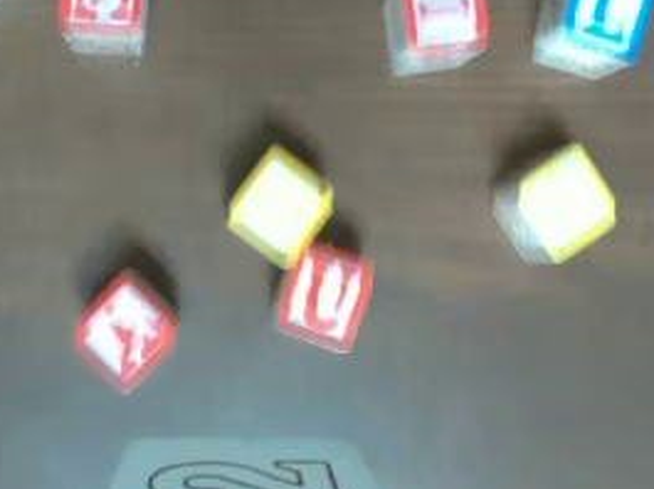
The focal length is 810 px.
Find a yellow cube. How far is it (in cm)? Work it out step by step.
Location: (282, 206)
Edge pixels: (252, 246), (310, 169)
Size in the image = √((310 - 252)² + (246 - 169)²) = 96 px
Physical size ≈ 3.6 cm
Distance from the camera = focal length · physical size / size in the image = 810 · 3.6 / 96 = 30.4 cm
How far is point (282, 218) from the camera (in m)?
0.30
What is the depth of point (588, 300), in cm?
33.8
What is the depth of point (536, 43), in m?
0.33
